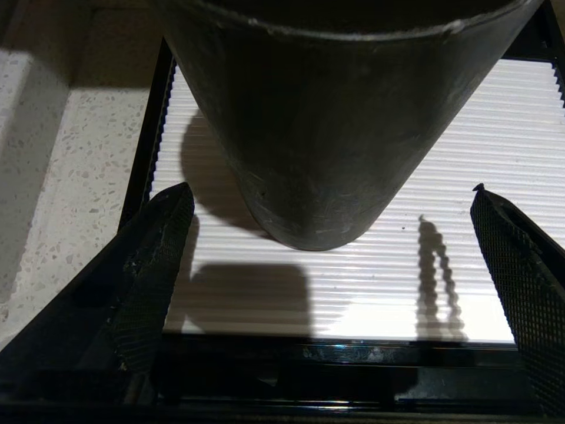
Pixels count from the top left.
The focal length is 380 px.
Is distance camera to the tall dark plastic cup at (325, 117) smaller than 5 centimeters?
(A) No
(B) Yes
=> (A) No
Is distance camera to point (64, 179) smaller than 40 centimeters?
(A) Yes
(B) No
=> (A) Yes
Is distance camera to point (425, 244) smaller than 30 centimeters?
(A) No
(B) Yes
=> (B) Yes
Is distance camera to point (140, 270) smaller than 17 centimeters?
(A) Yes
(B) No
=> (A) Yes
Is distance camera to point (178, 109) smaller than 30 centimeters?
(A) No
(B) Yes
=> (B) Yes
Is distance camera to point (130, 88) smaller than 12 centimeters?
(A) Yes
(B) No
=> (B) No
